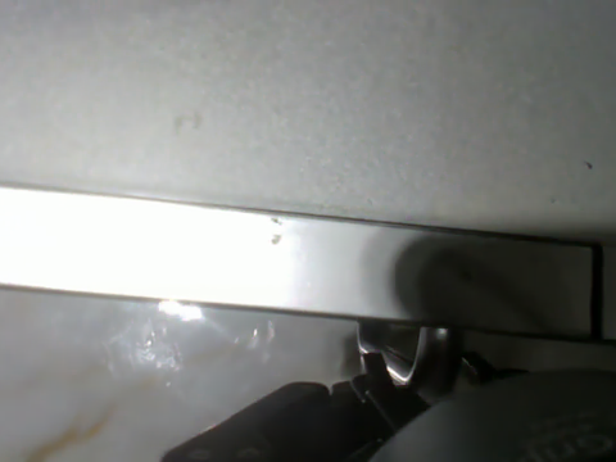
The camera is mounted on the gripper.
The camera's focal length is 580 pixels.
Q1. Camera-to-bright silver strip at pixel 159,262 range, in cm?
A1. 14.0 centimetres from the camera.

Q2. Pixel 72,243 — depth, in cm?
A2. The camera is 14.0 centimetres from pixel 72,243.

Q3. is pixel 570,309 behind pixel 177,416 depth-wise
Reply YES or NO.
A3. NO

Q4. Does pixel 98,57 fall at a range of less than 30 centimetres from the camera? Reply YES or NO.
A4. YES

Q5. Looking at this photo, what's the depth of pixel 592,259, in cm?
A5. Approximately 14.4 centimetres.

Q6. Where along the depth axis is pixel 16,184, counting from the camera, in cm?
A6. Its depth is about 14.0 centimetres.

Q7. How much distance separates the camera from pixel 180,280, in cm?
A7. Pixel 180,280 sits about 14.0 centimetres away.

